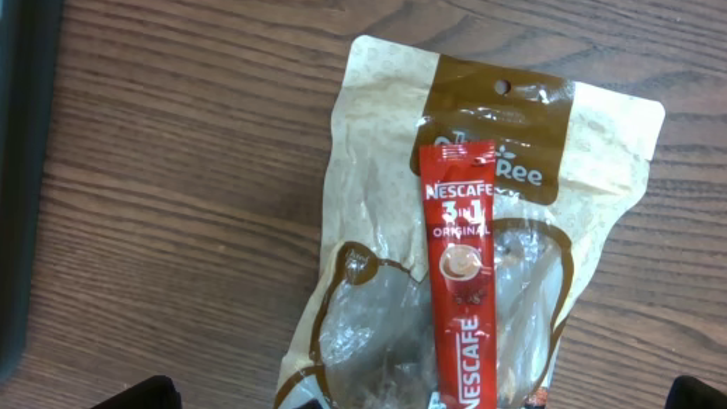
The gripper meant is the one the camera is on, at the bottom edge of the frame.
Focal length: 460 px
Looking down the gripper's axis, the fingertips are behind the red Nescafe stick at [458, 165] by 12 cm.
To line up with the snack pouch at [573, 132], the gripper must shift right.
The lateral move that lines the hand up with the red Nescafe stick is 2 cm to the right.
